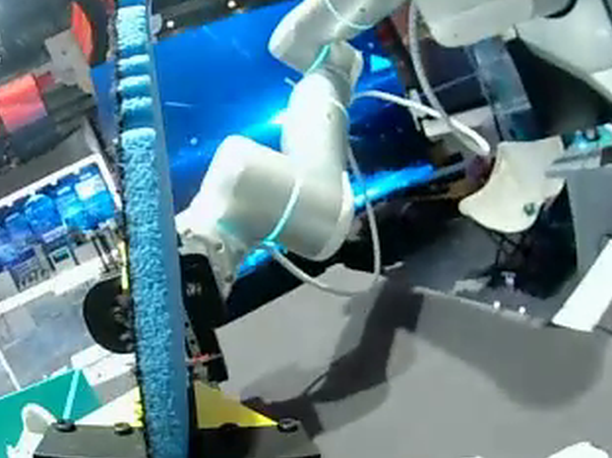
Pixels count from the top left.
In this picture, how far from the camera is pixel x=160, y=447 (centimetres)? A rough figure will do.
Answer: ~6 cm
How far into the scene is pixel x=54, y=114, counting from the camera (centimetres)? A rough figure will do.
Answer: ~550 cm
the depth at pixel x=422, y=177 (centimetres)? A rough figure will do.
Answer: ~288 cm
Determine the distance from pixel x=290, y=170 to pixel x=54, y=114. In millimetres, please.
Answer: ~6586 mm
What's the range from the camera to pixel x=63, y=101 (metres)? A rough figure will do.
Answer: ~5.58 m
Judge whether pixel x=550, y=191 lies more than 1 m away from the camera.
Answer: yep
